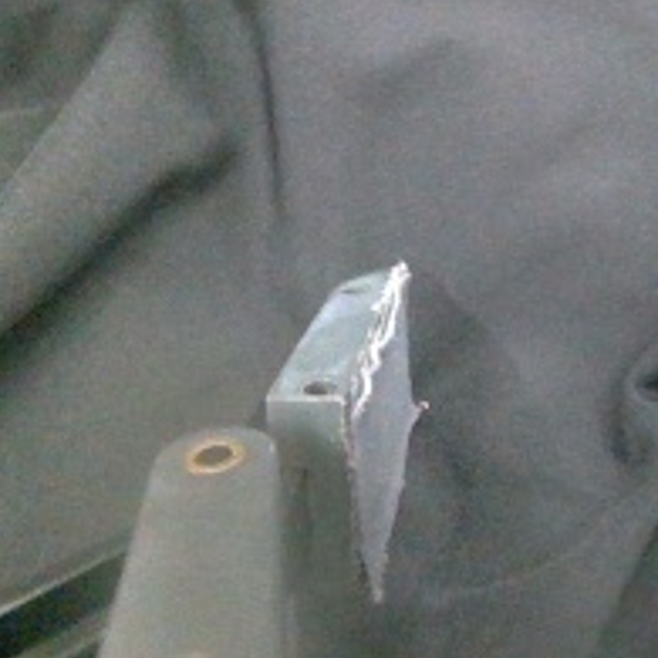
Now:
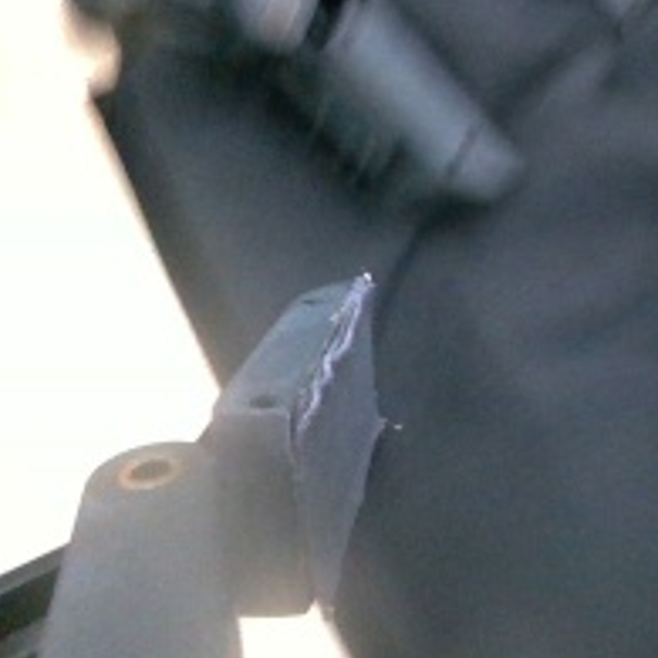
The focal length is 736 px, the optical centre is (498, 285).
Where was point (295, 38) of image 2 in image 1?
moved
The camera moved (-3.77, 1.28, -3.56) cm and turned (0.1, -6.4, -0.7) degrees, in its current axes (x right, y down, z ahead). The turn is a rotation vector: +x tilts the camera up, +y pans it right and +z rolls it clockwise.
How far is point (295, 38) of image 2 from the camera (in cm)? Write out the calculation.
In image 1: it moved, so can't triangulate
Estimated depth: about 11.9 cm
